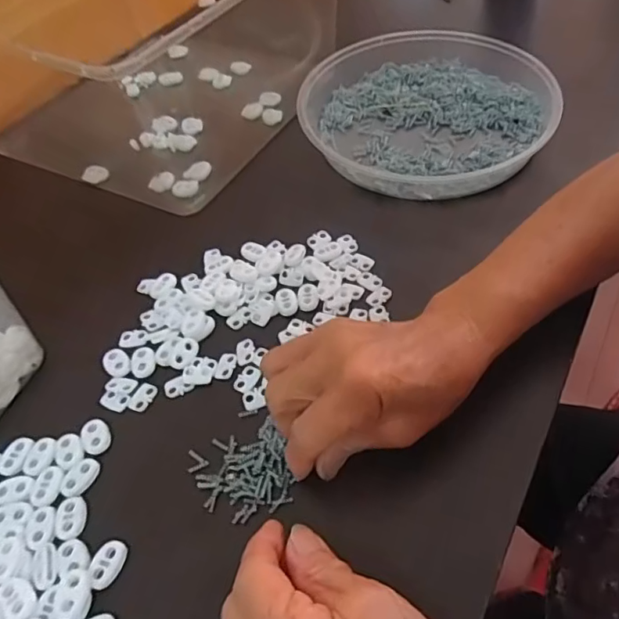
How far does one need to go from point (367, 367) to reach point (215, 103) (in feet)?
1.360

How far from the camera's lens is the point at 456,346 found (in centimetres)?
26.8

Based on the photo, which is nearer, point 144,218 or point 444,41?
point 144,218

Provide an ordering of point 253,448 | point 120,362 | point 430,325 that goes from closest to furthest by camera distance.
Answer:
point 430,325 → point 253,448 → point 120,362

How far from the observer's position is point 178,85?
59.5cm

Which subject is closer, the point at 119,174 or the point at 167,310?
the point at 167,310

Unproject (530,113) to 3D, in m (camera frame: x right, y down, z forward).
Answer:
(0.209, -0.186, 0.452)

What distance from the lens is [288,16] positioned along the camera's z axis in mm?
658

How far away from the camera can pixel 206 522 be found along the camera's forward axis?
30.5 centimetres

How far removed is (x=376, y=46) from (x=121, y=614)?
1.712 ft

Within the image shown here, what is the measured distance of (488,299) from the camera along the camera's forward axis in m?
0.280

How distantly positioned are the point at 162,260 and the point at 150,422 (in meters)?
0.139

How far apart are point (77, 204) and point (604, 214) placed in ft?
1.411

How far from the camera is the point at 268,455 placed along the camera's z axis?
0.318m

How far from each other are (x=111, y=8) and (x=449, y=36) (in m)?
0.416

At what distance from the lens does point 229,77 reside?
58.0 cm

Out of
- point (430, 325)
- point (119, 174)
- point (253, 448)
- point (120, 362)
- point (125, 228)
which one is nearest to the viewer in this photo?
point (430, 325)

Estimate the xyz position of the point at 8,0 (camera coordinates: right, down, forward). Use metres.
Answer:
(-0.321, -0.341, 0.609)

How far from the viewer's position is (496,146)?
17.55 inches

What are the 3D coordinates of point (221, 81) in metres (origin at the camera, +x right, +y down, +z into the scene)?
(-0.092, -0.252, 0.579)

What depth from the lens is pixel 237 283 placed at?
394 mm

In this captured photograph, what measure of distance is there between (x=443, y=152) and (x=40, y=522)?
0.400 meters

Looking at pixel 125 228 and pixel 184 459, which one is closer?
pixel 184 459
